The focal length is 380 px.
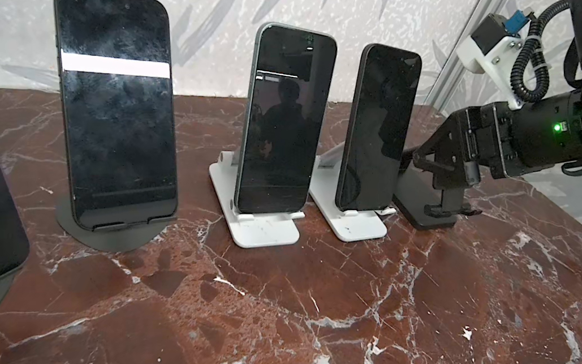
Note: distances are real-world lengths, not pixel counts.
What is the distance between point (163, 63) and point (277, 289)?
18.6 centimetres

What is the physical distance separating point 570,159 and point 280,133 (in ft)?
0.833

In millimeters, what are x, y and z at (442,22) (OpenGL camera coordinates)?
(291, 288, -748)

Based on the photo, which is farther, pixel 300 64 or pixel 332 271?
pixel 332 271

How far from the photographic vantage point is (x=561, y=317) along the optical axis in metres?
0.414

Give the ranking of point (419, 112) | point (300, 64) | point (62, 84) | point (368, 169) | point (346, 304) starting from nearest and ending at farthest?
point (62, 84), point (300, 64), point (346, 304), point (368, 169), point (419, 112)

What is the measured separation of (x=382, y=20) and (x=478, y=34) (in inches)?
12.17

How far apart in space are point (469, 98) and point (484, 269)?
1.598 feet

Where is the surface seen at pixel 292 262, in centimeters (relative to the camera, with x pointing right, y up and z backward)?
(0.1, -6.8, -34.2)

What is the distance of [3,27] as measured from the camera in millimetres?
399

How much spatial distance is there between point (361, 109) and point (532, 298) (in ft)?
0.931

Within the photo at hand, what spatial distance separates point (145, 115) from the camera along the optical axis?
0.889 ft

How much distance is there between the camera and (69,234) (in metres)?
0.287

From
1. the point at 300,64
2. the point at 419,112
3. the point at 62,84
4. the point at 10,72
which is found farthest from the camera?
the point at 419,112

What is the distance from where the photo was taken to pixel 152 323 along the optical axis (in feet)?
0.840

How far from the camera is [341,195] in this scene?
0.368 metres

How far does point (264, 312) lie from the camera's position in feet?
0.960

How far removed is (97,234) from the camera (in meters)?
0.295

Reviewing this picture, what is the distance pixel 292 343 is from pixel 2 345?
183mm

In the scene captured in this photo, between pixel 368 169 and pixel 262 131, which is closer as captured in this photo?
pixel 262 131

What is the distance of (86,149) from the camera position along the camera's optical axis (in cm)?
24.9

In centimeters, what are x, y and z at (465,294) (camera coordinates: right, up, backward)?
(17.8, -10.8, -38.8)

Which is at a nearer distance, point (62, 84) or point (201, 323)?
point (62, 84)
